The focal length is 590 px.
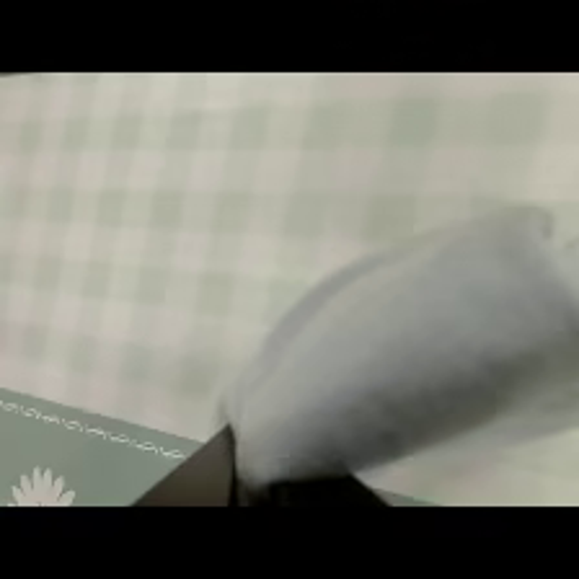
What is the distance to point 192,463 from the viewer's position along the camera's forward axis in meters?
0.156

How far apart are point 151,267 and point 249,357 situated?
0.150 meters

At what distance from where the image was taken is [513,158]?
0.433m

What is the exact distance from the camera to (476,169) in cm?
44.6

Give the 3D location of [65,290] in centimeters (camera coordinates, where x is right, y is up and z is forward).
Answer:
(-20.6, 3.4, 65.7)

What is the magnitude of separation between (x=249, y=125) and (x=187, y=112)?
0.257 ft

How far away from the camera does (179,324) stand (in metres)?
0.577

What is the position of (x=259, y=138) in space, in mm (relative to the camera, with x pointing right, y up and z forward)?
(8, 169, 545)

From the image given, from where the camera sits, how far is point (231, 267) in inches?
21.76

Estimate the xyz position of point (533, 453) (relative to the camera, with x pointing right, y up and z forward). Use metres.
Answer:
(0.198, -0.093, 0.417)

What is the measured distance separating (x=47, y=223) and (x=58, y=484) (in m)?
0.293

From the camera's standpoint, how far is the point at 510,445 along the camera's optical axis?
0.423m

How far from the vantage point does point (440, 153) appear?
18.13 inches

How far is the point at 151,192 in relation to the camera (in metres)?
0.607

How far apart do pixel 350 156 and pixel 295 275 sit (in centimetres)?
11.0

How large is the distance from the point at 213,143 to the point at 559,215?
1.023 ft

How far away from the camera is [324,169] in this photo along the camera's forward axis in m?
0.510

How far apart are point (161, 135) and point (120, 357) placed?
0.234 metres
